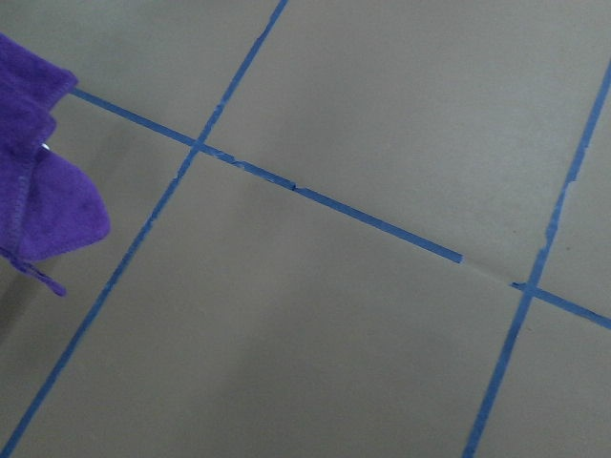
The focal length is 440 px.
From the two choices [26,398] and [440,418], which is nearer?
[440,418]

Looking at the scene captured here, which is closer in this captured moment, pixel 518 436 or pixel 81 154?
pixel 518 436

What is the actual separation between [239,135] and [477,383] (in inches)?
14.42

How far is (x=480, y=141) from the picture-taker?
496mm

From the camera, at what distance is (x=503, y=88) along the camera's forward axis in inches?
20.23

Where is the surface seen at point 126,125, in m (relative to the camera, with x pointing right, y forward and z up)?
(-0.217, 0.532, 0.123)

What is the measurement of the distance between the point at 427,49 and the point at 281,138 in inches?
8.29

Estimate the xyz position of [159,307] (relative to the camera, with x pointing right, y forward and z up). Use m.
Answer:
(-0.154, 0.464, -0.084)

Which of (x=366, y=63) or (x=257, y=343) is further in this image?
(x=366, y=63)

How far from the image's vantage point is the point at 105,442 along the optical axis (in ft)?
1.404

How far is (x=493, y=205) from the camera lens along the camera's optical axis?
473mm

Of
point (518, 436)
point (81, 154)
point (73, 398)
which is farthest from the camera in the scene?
point (81, 154)

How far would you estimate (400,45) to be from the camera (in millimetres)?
540

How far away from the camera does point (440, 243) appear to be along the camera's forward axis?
0.465 m

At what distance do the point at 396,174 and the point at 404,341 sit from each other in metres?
0.180

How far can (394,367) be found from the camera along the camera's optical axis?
43.2 cm

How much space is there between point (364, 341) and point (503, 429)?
14.9 centimetres

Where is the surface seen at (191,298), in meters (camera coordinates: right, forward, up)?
(-0.121, 0.465, -0.074)

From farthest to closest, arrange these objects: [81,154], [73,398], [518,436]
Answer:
[81,154]
[73,398]
[518,436]

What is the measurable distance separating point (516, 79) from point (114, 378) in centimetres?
55.2

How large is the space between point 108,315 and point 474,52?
515 mm

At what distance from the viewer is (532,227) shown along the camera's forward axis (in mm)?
463

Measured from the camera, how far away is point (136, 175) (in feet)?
1.678
